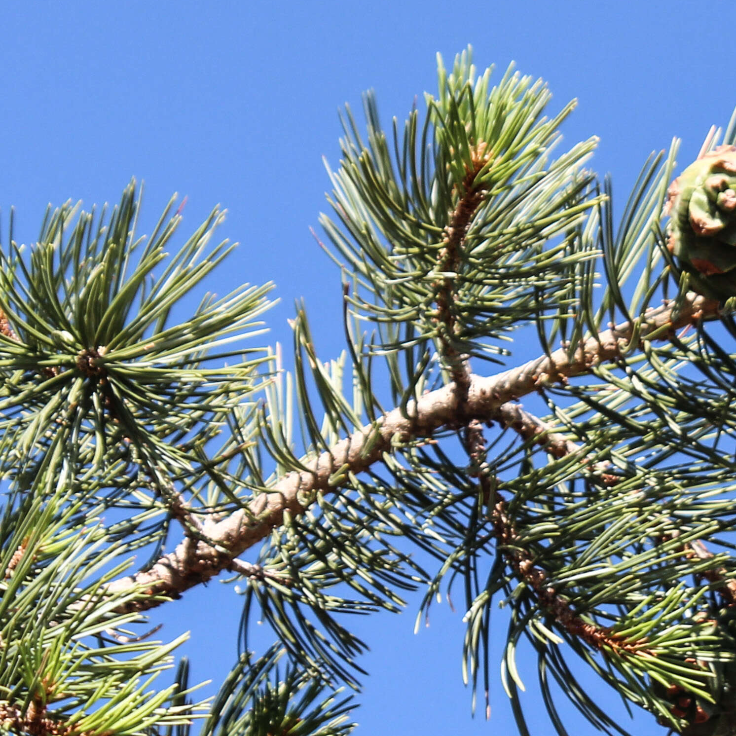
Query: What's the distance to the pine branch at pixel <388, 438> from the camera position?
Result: roughly 528 mm
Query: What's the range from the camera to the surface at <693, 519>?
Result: roughly 515 mm
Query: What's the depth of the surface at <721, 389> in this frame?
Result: roughly 505 mm
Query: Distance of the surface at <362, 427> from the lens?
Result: roughly 544 mm
